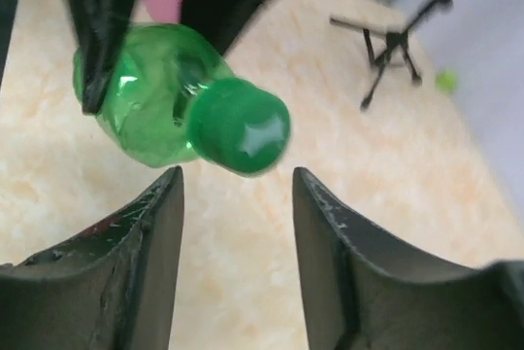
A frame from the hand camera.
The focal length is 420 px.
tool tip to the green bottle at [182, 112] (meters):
0.032
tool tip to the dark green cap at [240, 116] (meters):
0.028
